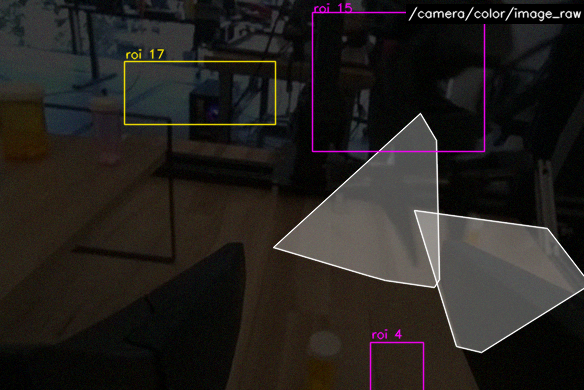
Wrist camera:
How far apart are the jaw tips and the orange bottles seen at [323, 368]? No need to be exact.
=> 27 cm.
